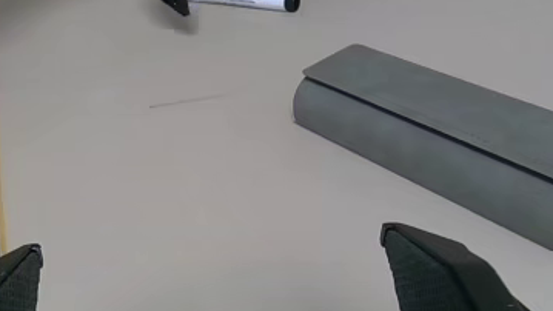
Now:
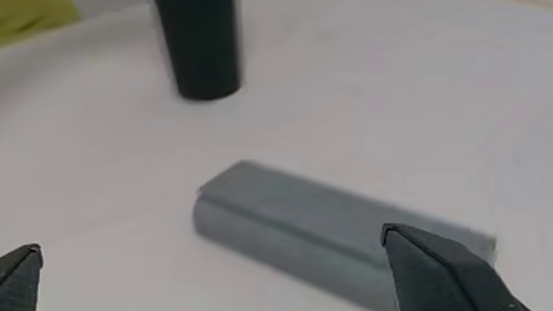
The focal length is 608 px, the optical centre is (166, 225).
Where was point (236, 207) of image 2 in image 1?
[346, 93]
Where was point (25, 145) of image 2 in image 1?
[111, 18]
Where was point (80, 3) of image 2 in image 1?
out of view
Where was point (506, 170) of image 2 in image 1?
out of view
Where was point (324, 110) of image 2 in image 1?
[449, 3]
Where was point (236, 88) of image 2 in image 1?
out of view
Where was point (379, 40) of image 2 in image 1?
out of view
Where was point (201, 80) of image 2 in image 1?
out of view
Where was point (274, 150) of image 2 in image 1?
[389, 41]
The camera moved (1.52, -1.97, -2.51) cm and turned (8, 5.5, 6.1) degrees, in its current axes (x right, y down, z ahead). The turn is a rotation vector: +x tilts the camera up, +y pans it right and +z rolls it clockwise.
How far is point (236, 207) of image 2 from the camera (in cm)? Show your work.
In image 1: (346, 93)
Lens distortion: small
Corrected for the turn = (346, 93) rotated by (-8, -5.5, -6.1) degrees = (271, 167)
Shift in y = 167 − 207 = -40 px
Pixels from centre = 167 − 225 = -58 px
Depth = (focal length × move down − pixels from centre × move ahead) / shift = (608 × (-1.97) − (-58) × (-2.51)) / (-40) = (-1197.76 − 145.58) / (-40) = -1343.34 / (-40) = 33.6 cm
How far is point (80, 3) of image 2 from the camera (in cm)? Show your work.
In image 1: out of view, so can't triangulate
Depth by eye ≈ 108.7 cm
